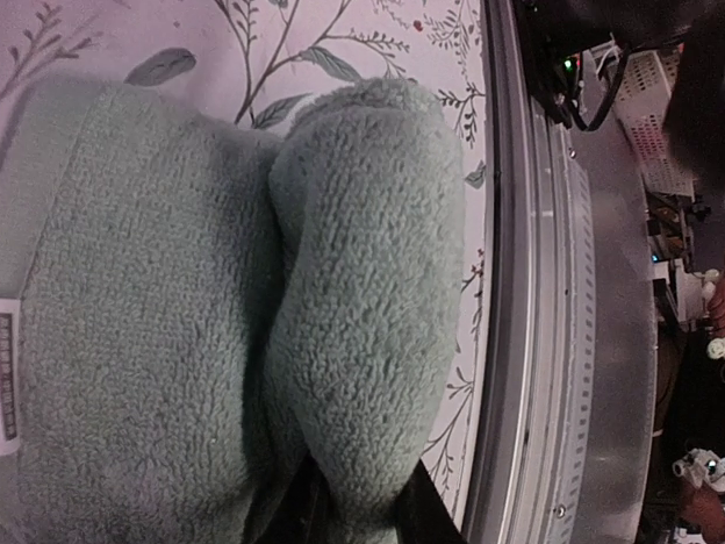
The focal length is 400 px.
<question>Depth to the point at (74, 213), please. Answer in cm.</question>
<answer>7.1cm</answer>
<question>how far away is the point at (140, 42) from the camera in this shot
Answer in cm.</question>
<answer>8.8cm</answer>
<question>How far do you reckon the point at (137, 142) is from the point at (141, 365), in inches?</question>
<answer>2.0in</answer>
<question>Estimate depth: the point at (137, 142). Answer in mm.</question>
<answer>80mm</answer>
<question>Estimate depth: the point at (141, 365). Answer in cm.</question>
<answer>7.4cm</answer>
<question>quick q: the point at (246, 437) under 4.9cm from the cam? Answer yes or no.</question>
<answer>No</answer>
